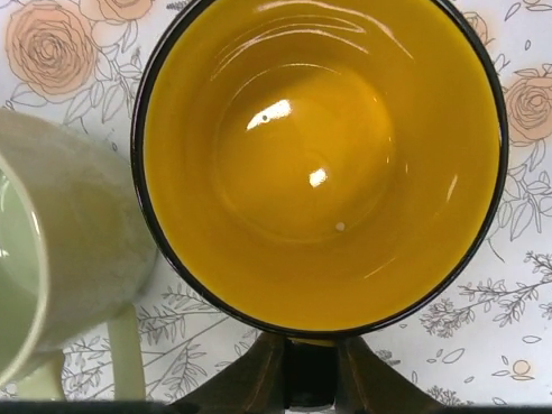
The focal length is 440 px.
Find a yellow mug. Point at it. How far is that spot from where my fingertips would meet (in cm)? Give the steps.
Where the fingertips would meet: at (311, 327), depth ≈ 14.9 cm
Yellow mug: at (319, 156), depth ≈ 15.5 cm
Ahead = object depth - fingertip depth = 15.5 - 14.9 = 0.6 cm
Right of the fingertips ≈ 0.3 cm
Down from the fingertips ≈ -5.9 cm
Total distance = √(ahead² + right² + down²) = √(0.6² + 0.3² + (-5.9)²) = 5.9 cm
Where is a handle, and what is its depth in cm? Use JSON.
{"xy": [129, 380], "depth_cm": 16.1}
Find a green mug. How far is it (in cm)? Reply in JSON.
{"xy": [57, 248], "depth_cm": 11.4}
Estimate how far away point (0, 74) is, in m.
0.187
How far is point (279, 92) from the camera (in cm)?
14.6
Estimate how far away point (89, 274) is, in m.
0.132
